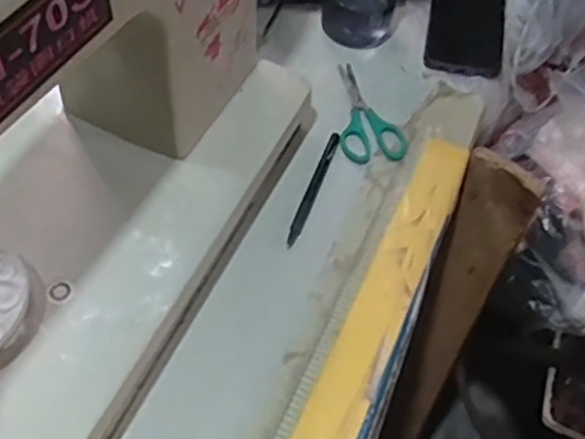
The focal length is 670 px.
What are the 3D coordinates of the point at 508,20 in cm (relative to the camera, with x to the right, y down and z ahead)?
(23.2, -21.4, 70.5)

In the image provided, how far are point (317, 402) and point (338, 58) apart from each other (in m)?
0.345

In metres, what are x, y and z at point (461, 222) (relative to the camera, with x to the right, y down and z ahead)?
(0.169, 0.003, 0.664)

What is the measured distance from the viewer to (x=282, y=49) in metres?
0.671

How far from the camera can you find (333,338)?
0.500 metres

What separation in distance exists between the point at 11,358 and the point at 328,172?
0.942 ft

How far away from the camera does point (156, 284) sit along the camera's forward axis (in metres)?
0.453

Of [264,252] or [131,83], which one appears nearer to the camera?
[131,83]

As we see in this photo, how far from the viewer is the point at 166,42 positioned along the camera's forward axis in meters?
0.418

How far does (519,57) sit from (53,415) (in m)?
0.571

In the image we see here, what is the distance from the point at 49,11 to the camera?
30.2 centimetres

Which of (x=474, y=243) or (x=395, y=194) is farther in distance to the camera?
(x=474, y=243)

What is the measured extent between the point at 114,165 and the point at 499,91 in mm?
390

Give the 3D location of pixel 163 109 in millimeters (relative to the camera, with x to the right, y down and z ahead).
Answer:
(-90, -78, 472)

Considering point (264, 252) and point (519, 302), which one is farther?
point (519, 302)

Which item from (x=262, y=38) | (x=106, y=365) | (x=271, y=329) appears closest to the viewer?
(x=106, y=365)

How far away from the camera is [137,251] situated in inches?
18.37

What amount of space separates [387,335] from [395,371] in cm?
2.7

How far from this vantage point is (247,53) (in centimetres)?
54.5

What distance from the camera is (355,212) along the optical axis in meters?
0.563

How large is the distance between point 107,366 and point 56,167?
0.534 ft

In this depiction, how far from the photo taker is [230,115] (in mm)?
529

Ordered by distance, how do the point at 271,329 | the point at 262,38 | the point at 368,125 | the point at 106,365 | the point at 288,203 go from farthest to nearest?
the point at 262,38 → the point at 368,125 → the point at 288,203 → the point at 271,329 → the point at 106,365
